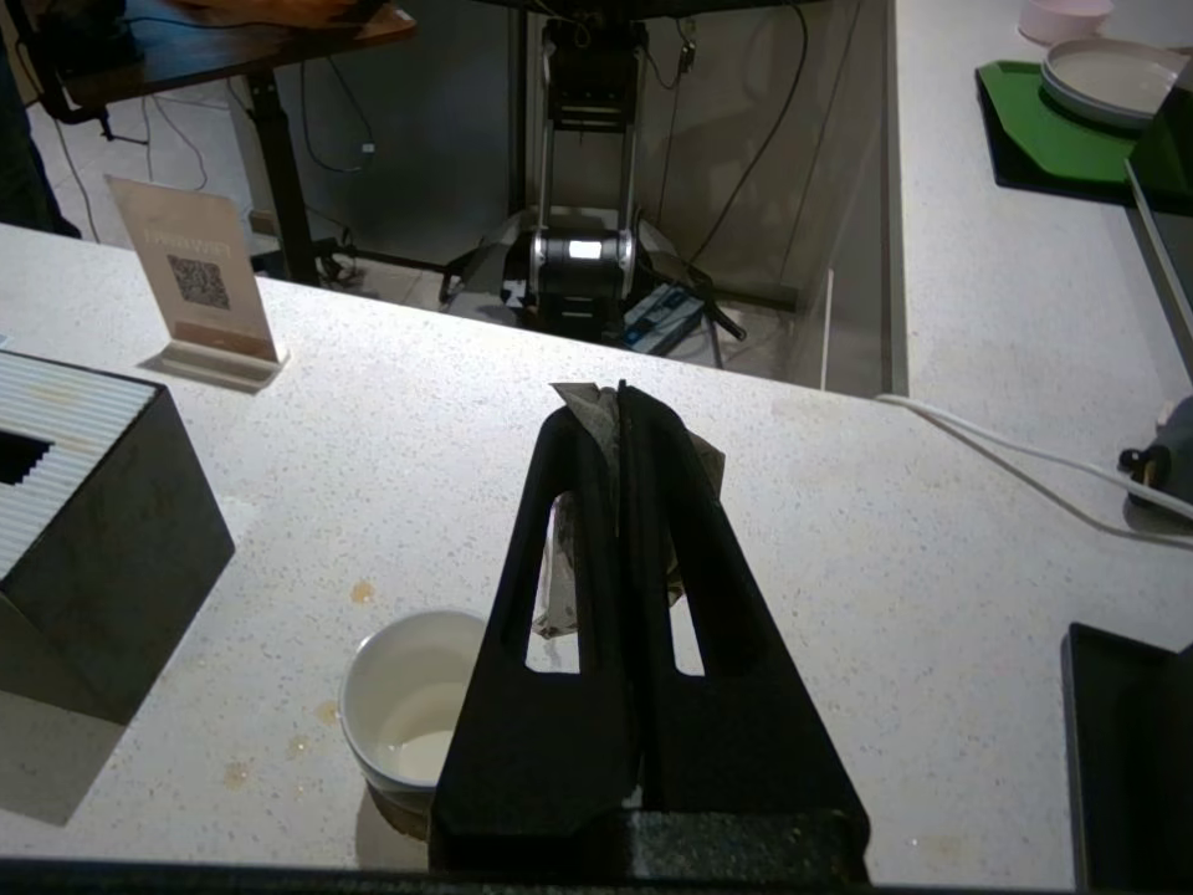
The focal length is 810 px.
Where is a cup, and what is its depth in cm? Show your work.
Pixel: (406, 679)
Endpoints: (372, 796), (427, 612)
Size in pixels = sqrt((427 - 372)^2 + (796 - 612)^2) = 192 px
Physical size ≈ 8.8 cm
Distance from the camera = focal length * physical size / size in pixels = 810 * 8.8 / 192 = 37.1 cm
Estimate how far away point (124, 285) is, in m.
0.741
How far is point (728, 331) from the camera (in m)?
1.827
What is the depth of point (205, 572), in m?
0.512
